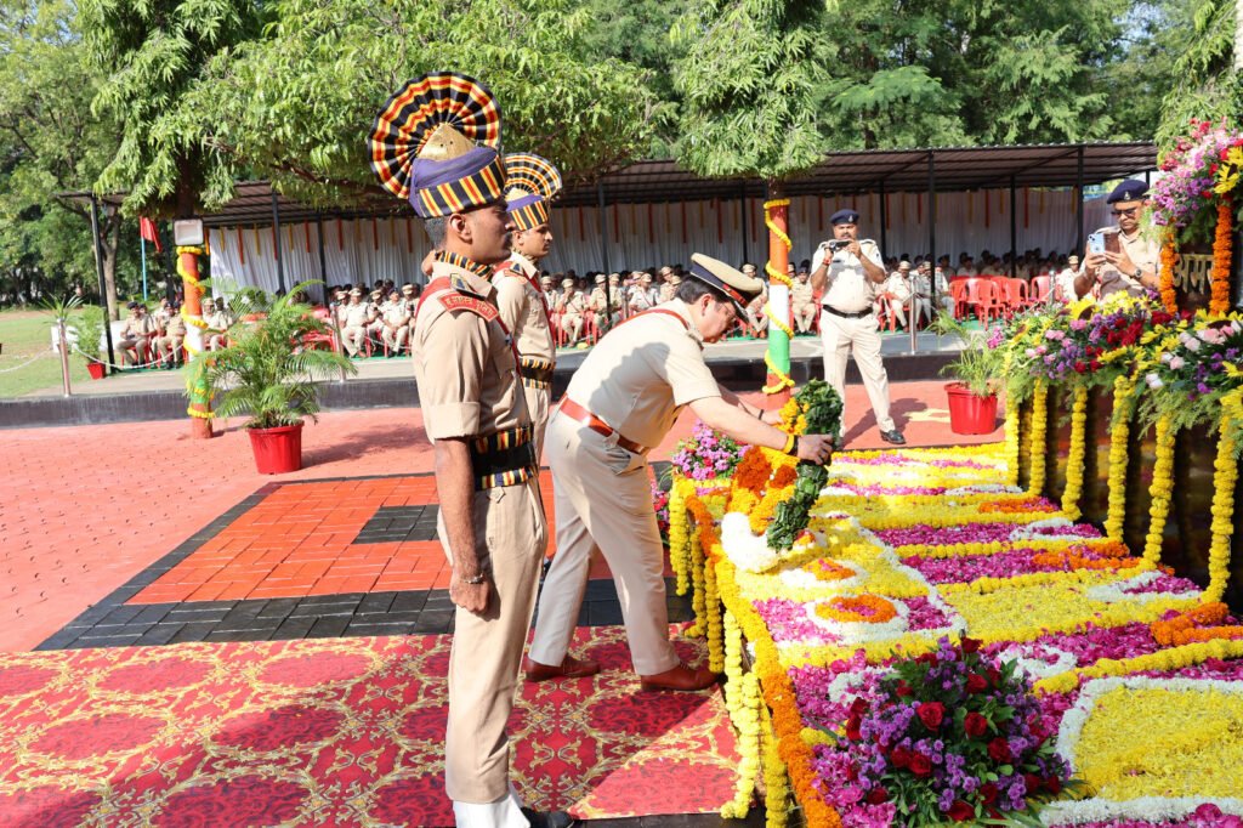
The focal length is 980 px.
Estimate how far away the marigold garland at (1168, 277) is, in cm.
432.4
